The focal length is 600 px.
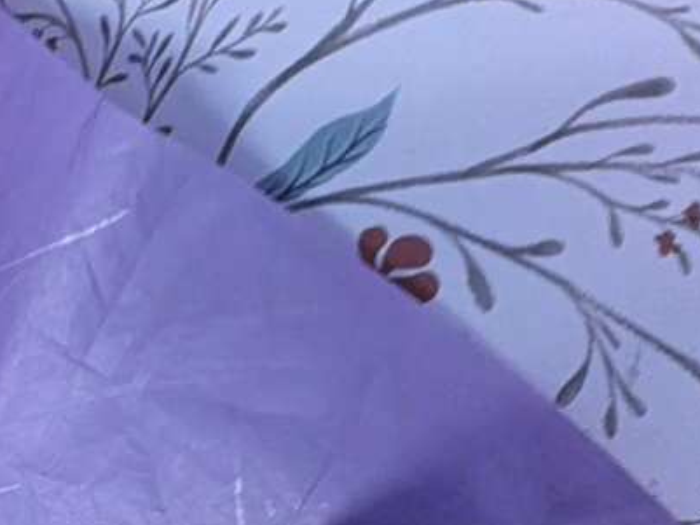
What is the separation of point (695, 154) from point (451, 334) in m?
0.05

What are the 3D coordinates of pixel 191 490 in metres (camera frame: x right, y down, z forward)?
(-0.029, 0.042, 0.100)

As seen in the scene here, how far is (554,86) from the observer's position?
85 mm

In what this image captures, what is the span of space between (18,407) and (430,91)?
0.345ft

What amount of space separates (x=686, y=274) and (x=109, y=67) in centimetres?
11.0

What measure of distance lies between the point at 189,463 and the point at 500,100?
0.08 metres

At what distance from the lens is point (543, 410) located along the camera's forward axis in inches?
3.30

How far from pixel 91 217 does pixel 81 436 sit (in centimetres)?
4.4

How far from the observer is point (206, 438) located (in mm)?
99

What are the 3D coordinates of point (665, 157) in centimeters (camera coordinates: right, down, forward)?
(4.7, -1.6, 8.0)

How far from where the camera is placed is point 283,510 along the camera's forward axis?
0.312 feet

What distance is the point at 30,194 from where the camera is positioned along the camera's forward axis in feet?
0.37

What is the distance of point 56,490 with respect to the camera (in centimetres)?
10.9

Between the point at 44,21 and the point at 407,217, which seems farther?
the point at 44,21

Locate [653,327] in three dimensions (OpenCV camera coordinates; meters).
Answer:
(0.045, 0.009, 0.080)

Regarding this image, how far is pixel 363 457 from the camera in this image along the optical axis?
0.300 feet

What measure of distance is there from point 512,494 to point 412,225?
0.145ft

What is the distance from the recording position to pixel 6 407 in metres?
0.11

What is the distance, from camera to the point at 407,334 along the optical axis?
3.56 inches

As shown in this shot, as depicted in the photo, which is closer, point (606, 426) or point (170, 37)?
point (606, 426)

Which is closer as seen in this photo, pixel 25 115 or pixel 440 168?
pixel 440 168
